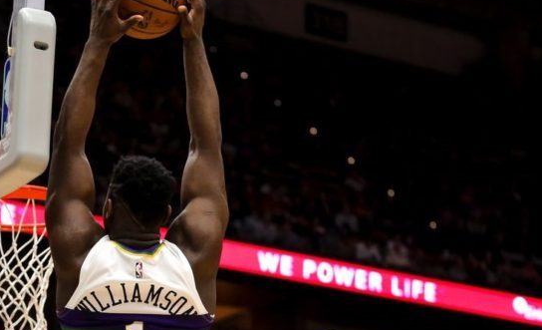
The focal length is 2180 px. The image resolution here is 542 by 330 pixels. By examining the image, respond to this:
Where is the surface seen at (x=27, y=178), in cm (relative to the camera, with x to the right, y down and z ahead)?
(-54, 3, 486)

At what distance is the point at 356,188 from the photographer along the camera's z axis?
71.9ft

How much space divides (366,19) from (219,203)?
20382 mm

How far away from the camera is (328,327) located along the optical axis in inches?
976

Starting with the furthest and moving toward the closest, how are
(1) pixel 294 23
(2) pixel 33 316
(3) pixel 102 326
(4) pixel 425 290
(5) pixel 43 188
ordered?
1. (1) pixel 294 23
2. (4) pixel 425 290
3. (2) pixel 33 316
4. (5) pixel 43 188
5. (3) pixel 102 326

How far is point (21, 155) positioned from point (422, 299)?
15.1 m

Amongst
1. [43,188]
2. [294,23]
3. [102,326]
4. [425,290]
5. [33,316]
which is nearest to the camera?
[102,326]

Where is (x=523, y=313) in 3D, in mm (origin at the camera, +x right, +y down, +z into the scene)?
(2387, 1403, 20604)

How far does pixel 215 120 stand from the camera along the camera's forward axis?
495 cm

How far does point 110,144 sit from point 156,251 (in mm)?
14053

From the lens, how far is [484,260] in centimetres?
2126

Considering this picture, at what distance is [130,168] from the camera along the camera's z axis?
4.52 metres

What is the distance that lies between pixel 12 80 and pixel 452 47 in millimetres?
21182

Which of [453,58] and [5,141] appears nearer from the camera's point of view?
[5,141]

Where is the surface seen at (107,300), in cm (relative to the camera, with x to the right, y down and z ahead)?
(-33, 27, 438)

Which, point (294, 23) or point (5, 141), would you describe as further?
point (294, 23)

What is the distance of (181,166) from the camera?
742 inches

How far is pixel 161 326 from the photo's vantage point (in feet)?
14.5

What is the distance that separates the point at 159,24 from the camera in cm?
511

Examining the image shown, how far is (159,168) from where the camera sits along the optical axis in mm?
4532

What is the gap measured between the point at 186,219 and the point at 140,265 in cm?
30

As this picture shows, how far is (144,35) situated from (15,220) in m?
5.18
